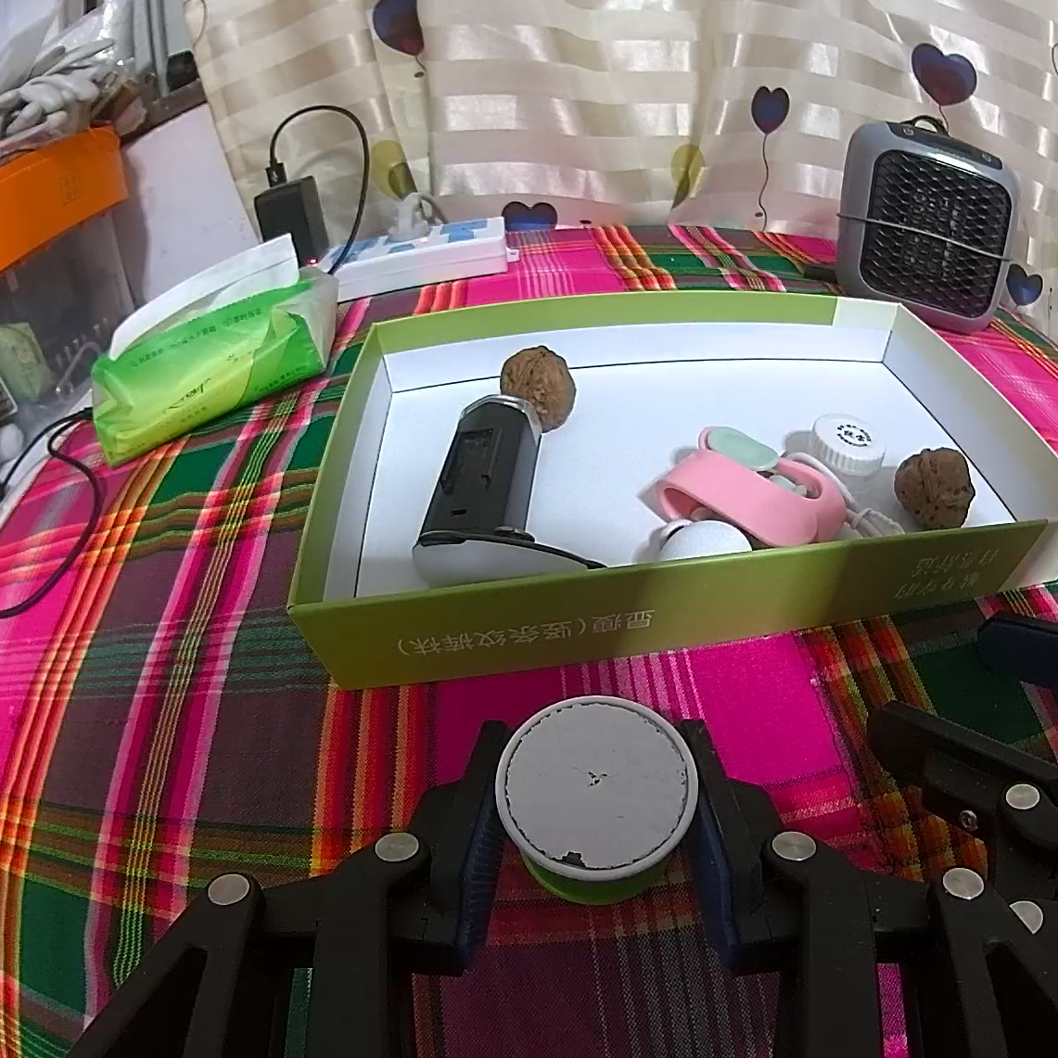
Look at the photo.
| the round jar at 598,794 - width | 1.3 in |
